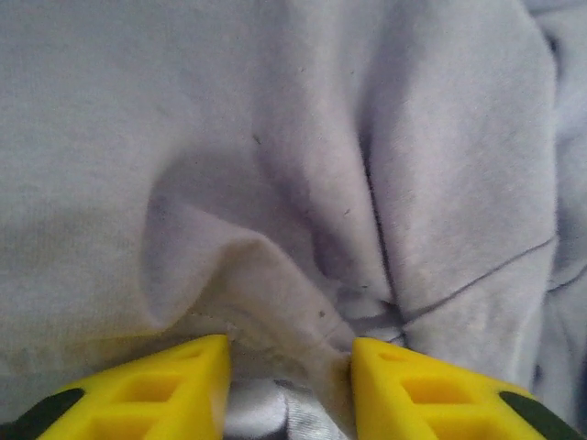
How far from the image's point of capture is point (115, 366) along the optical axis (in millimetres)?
79

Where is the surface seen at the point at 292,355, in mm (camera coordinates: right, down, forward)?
(1, 33, 90)

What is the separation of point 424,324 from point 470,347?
0.046ft

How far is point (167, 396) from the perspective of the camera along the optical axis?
72 millimetres

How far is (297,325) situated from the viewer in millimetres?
88

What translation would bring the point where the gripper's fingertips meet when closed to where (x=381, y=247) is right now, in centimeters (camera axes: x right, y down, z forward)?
(2.4, -2.8, 0.1)

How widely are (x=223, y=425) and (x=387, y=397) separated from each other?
4.7 centimetres

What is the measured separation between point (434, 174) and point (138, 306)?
7.7cm

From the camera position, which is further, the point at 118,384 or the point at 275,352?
the point at 275,352

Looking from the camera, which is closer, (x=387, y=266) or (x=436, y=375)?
(x=436, y=375)

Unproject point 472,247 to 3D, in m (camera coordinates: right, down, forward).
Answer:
(0.049, 0.006, 0.095)

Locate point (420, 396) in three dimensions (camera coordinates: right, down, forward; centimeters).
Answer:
(2.7, 3.6, 7.3)

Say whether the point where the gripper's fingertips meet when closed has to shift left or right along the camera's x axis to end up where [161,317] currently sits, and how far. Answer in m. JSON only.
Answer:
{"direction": "left", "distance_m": 0.027}

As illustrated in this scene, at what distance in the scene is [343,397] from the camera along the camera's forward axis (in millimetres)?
91

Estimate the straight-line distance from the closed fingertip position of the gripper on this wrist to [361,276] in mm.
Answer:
28

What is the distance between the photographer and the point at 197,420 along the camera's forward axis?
6.7cm

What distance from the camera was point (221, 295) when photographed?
85mm

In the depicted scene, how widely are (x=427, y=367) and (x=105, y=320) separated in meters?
0.066

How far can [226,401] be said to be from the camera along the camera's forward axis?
0.093 m

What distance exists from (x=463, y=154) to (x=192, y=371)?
84mm

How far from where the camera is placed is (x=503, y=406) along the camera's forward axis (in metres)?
0.060

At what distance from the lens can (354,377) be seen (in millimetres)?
91

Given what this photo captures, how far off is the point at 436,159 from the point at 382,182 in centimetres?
1.5

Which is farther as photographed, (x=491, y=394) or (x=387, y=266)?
(x=387, y=266)
